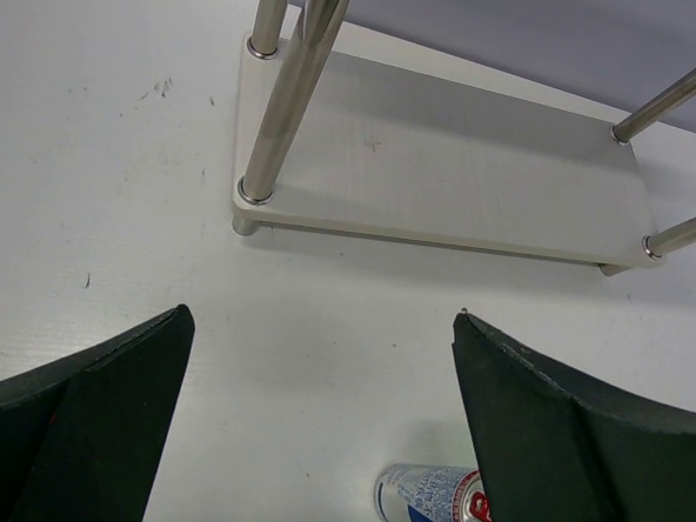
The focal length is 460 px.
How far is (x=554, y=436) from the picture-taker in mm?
81

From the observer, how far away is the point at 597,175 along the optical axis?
0.55m

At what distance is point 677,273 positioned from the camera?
25.26 inches

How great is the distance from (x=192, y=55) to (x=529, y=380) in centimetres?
50.6

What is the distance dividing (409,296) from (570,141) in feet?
0.94

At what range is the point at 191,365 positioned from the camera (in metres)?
0.38

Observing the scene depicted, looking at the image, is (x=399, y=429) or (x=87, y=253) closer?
(x=87, y=253)

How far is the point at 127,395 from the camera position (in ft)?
0.34

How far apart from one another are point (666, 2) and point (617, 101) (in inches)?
6.83

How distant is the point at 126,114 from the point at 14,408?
434 millimetres

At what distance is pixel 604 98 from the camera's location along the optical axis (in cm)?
72.6

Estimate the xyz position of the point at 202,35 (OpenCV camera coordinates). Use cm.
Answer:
(-16.0, -24.7, 50.1)

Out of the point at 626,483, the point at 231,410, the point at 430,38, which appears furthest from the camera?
the point at 430,38

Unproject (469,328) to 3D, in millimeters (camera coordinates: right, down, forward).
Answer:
(35, 20, 133)

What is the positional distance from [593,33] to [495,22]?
13.7 cm

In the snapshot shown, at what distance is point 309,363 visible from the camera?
1.351 ft

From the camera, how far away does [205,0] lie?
51.9 centimetres

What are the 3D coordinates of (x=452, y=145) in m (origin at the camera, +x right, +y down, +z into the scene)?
(0.108, -0.121, 0.483)

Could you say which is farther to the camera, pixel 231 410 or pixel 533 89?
pixel 533 89

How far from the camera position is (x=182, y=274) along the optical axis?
1.316 feet

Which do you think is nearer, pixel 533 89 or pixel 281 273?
pixel 281 273

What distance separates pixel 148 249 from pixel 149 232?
0.02 metres

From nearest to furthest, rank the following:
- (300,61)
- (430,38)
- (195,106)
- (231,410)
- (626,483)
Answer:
(626,483), (300,61), (231,410), (195,106), (430,38)
